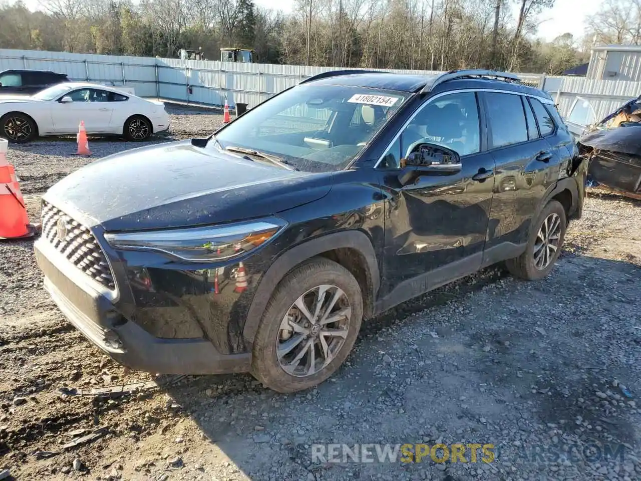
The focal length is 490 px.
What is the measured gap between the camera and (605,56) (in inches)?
914

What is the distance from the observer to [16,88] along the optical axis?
14.9m

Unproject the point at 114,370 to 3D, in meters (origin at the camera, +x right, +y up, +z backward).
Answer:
(-1.36, -0.86, -3.22)

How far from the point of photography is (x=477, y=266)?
4203 mm

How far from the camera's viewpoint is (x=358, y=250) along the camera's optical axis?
3076mm

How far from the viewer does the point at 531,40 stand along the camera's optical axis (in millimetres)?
37531

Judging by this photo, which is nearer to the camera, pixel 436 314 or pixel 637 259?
pixel 436 314

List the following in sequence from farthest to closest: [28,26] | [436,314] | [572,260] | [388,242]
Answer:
[28,26]
[572,260]
[436,314]
[388,242]

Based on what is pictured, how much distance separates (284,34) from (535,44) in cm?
2419

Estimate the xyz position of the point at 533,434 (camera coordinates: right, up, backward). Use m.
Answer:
(1.28, -1.16, -2.91)

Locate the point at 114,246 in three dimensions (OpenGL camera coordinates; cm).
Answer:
(-102, -3, -240)

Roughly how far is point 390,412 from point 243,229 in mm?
1492

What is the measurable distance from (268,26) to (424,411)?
5857 cm

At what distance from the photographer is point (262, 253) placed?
2555mm

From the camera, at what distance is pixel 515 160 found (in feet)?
14.0

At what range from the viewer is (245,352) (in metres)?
2.67

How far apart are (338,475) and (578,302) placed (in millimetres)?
3383

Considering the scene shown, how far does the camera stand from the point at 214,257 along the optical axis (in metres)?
2.45

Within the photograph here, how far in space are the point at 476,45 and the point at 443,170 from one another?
38643mm

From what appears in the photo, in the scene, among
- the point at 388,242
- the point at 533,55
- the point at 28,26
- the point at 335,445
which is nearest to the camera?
the point at 335,445

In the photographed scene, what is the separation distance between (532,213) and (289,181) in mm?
2868

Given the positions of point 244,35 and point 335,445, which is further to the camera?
point 244,35

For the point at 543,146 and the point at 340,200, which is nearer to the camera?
the point at 340,200
